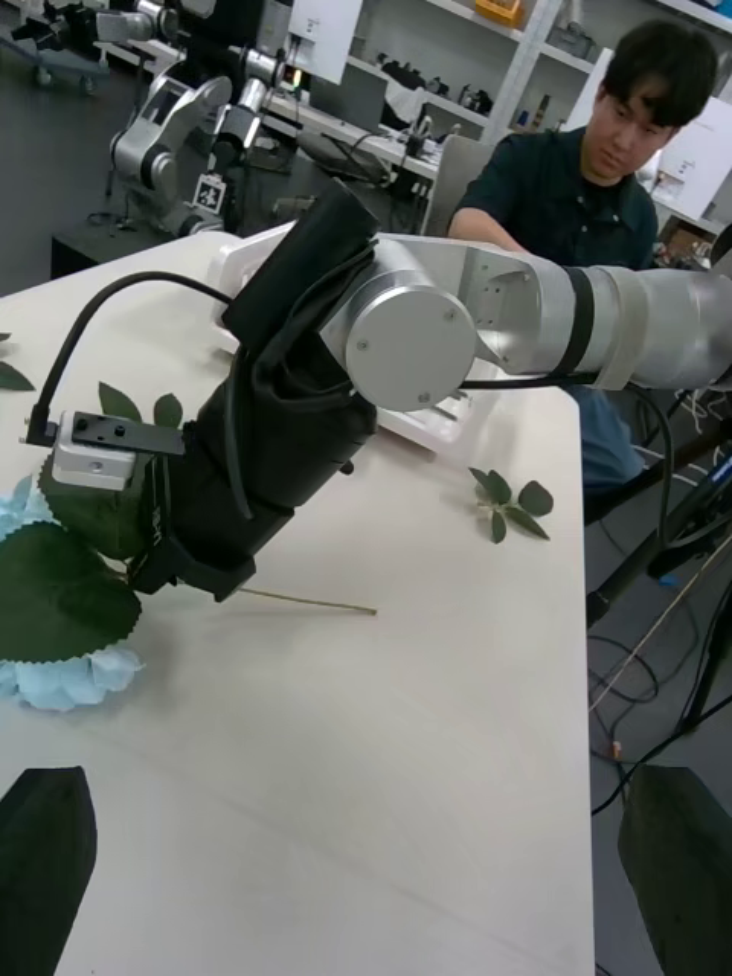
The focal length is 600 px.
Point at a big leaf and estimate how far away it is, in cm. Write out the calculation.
Location: (52, 590)
Edge pixels: (70, 532), (70, 658)
Apparent size = 658 − 532 = 126 px
True size ≈ 7.4 cm
Distance from the camera = focal length × true size ÷ apparent size = 600 × 7.4 ÷ 126 = 35.2 cm
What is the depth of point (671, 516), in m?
1.20
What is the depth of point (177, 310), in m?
0.80
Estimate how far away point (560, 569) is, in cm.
64.8
